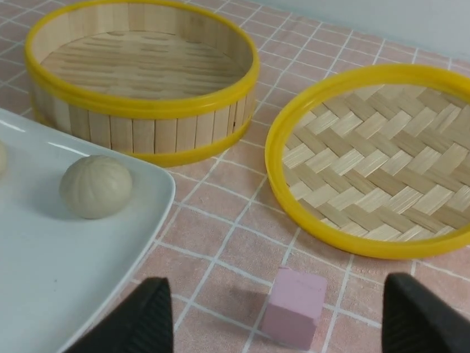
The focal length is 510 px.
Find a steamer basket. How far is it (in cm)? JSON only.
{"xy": [144, 64], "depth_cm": 55.1}
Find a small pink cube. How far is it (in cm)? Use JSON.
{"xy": [293, 311], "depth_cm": 31.9}
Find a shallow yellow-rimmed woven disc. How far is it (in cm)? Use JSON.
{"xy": [398, 148], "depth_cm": 48.3}
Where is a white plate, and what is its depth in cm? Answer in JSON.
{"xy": [10, 272], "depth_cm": 35.0}
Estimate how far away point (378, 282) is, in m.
0.39
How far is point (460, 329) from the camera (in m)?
0.09
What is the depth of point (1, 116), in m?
0.46
